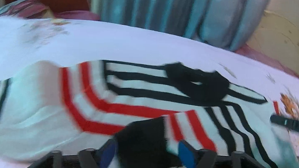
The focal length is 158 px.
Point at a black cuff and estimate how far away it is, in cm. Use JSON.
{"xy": [145, 148], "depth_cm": 17.4}
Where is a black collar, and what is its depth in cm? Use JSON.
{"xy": [197, 84], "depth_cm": 29.3}
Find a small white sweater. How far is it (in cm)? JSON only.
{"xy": [42, 119], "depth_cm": 17.2}
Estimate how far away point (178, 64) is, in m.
0.320
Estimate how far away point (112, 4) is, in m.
1.203
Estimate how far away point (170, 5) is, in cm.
117.3
